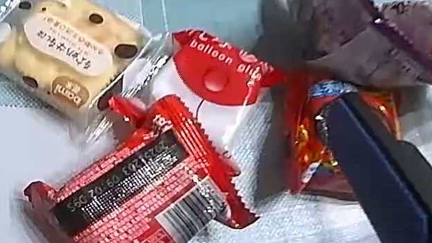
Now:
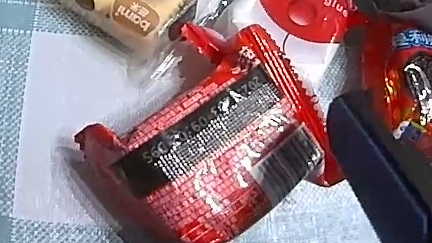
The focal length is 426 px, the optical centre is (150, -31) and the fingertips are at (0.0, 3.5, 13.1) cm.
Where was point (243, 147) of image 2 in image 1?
[150, 198]
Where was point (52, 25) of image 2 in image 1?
[8, 100]
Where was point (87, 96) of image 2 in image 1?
[38, 157]
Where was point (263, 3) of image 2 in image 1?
[180, 74]
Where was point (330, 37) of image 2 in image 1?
[242, 100]
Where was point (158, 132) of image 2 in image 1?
[80, 187]
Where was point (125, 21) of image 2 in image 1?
[62, 97]
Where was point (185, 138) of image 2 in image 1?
[101, 192]
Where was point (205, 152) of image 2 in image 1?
[117, 202]
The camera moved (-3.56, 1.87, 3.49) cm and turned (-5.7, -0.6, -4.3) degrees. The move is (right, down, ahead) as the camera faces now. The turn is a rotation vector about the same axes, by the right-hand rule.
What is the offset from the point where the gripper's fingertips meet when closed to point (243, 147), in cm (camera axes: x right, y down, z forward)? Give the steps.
In image 1: (150, 198)
Lens distortion: too large to triangulate
Depth by eye: about 13.0 cm
Right of the camera: about 3.1 cm
Down from the camera: about 5.9 cm
From the fingertips = (right, down, depth) - fingertips = (3.1, 5.9, 13.0) - (0.0, 3.5, 13.1) = (3.1, 2.4, -0.1) cm
Between the fingers? no
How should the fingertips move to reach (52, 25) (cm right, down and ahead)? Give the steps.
In image 1: (8, 100)
Lens distortion: too large to triangulate
Depth by eye: about 19.0 cm
Right of the camera = (x - centre x) * depth / focal length = (52 - 150) * 19.0 / 426 = -4.4 cm
Down from the camera = (y - centre y) * depth / focal length = (25 - (-31)) * 19.0 / 426 = 2.5 cm
From the fingertips = (right, down, depth) - fingertips = (-4.4, 2.5, 19.0) - (0.0, 3.5, 13.1) = (-4.4, -1.0, 5.9) cm
Between the fingers? no
